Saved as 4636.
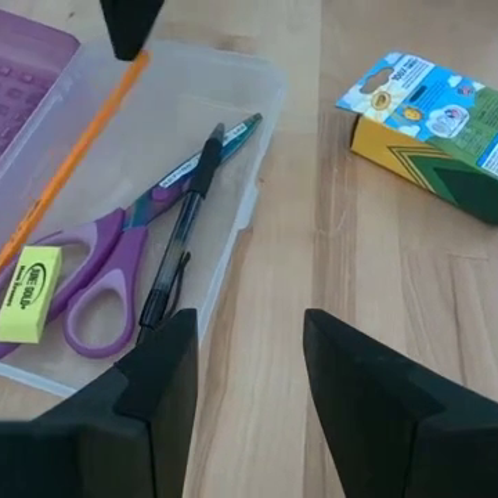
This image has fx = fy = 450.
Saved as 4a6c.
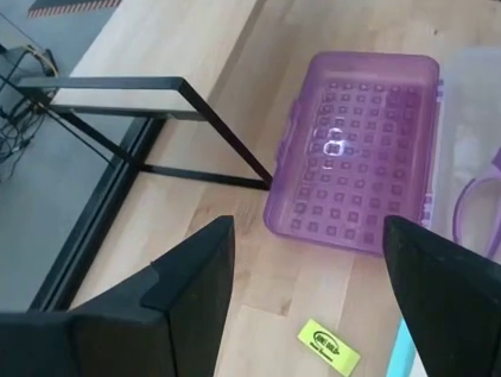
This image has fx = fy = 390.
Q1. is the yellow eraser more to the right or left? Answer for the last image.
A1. right

